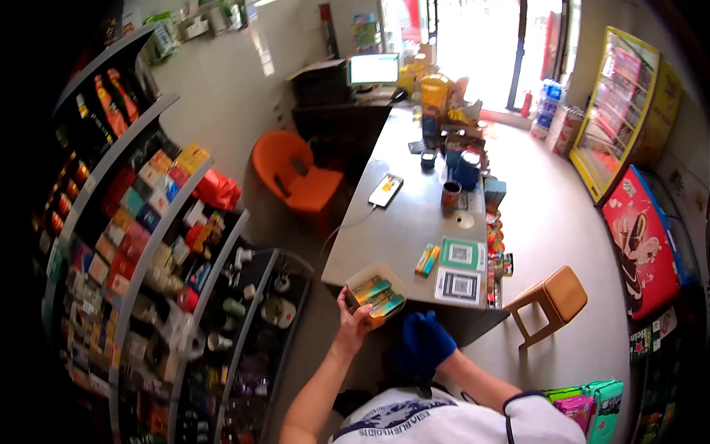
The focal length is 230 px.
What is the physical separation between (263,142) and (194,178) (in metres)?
0.702

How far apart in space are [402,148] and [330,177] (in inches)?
23.27

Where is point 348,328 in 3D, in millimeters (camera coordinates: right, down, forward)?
(-56, 176, 402)

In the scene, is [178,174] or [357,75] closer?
[178,174]

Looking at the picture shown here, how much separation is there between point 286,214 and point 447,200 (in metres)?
1.145

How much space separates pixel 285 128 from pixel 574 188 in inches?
105.32

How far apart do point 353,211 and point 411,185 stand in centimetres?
24.3

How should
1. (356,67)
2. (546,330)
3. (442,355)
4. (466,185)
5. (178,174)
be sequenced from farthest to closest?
(356,67) → (546,330) → (466,185) → (178,174) → (442,355)

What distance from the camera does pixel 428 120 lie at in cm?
93.8

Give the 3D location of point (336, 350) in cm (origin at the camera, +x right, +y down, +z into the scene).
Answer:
(-8.0, 21.9, 38.8)

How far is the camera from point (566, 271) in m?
0.878

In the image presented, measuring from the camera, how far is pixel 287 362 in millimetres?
1071

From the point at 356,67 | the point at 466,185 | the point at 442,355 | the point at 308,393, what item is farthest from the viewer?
the point at 356,67

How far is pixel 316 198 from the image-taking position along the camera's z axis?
1282 mm

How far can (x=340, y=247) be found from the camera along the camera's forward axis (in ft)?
2.302

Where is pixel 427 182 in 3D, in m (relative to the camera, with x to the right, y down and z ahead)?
(0.189, -0.202, 0.845)

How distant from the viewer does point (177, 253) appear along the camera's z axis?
1.933 feet

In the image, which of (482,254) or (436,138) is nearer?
(482,254)

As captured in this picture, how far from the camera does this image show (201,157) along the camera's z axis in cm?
52.5

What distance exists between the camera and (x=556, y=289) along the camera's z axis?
855mm

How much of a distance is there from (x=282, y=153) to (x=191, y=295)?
1.001 metres

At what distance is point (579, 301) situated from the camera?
779 mm

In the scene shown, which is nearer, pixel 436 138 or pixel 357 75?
pixel 436 138
